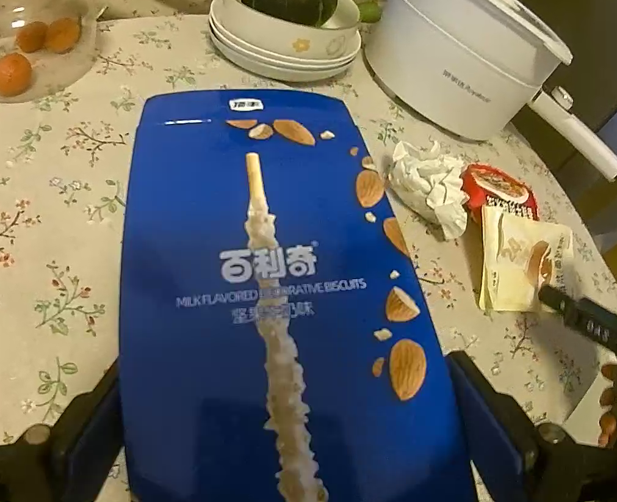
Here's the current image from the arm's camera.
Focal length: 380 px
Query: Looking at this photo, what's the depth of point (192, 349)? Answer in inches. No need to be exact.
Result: 4
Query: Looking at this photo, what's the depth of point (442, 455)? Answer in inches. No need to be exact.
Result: 3
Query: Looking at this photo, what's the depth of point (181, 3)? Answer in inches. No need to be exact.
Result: 16
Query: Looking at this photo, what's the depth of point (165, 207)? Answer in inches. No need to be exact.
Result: 4
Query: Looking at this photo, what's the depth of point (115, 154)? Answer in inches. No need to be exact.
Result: 10
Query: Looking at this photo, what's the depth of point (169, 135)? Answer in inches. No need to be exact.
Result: 5
